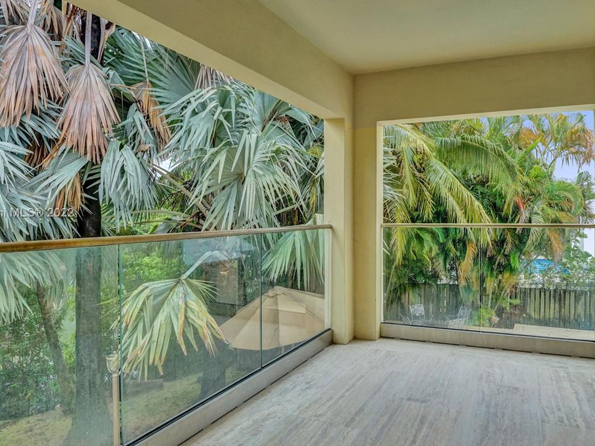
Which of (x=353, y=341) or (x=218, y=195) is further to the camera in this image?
(x=218, y=195)

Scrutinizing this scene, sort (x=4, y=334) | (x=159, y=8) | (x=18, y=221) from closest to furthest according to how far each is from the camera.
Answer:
(x=4, y=334)
(x=159, y=8)
(x=18, y=221)

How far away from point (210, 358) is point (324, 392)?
0.85 meters

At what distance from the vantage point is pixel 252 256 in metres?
2.89

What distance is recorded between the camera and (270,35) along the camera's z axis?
107 inches

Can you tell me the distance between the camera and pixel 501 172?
642cm

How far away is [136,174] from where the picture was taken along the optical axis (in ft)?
16.2

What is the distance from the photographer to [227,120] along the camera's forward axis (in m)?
5.01

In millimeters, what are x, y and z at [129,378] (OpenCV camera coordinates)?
(-788, 741, 2056)

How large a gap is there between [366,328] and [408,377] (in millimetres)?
1029

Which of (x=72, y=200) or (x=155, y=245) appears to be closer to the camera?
(x=155, y=245)

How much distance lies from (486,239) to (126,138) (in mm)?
4242

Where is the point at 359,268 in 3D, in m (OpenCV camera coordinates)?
(0.65, 0.46, 4.02)

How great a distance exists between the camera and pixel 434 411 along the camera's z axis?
7.99 ft

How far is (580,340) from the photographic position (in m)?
3.26

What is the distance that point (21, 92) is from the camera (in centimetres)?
445

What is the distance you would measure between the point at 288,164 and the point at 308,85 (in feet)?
6.37

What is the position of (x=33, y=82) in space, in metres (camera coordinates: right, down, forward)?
(-2.70, -1.46, 4.50)

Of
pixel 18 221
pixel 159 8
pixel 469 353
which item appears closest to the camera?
pixel 159 8

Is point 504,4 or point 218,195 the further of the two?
point 218,195

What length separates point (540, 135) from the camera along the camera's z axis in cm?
737

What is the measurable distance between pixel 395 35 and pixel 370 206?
5.23 ft

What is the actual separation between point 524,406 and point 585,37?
2.73 metres
